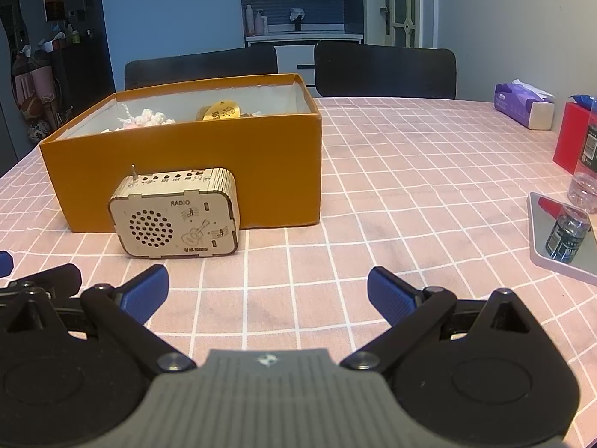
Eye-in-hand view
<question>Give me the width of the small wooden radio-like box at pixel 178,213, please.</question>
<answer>I'd estimate 78 millimetres.</answer>
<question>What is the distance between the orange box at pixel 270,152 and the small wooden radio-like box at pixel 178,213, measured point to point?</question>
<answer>My estimate is 97 millimetres.</answer>
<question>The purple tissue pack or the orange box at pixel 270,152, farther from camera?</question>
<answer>Farther: the purple tissue pack</answer>
